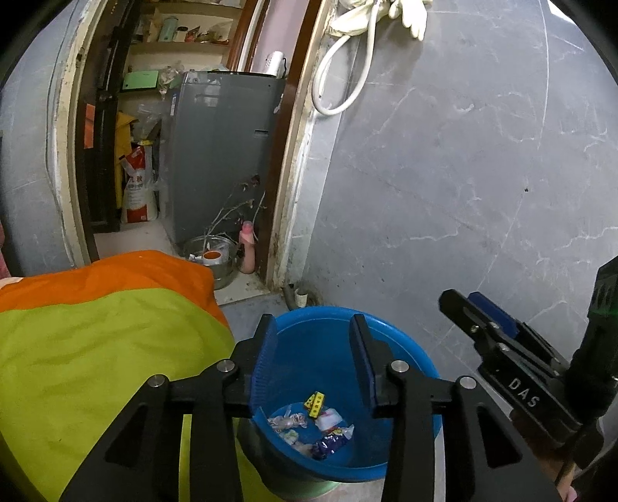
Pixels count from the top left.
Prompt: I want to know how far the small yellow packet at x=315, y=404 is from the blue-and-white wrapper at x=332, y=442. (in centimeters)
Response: 9.8 centimeters

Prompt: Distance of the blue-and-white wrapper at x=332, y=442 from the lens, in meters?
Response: 0.381 meters

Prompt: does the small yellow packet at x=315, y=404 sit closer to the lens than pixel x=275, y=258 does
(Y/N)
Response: Y

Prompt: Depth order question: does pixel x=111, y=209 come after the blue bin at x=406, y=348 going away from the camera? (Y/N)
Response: Y

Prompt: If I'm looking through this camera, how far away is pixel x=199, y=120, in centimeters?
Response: 74.5 centimeters

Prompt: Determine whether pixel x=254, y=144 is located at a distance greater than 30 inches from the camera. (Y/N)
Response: Y

